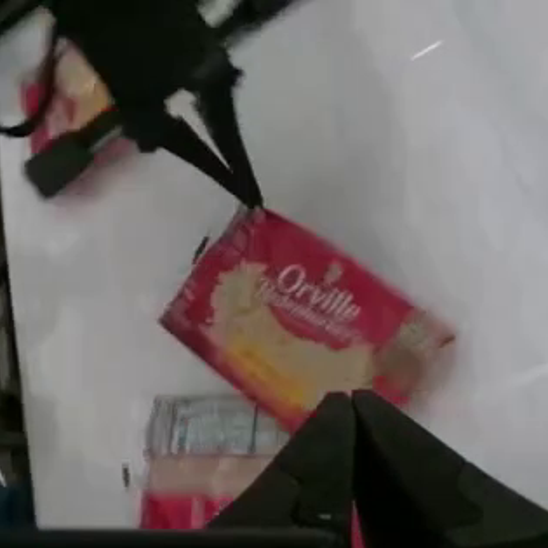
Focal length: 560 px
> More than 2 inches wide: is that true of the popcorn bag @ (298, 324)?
Yep.
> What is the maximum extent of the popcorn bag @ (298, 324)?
Roughly 6 inches.
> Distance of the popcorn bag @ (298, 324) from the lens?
Roughly 13 inches.
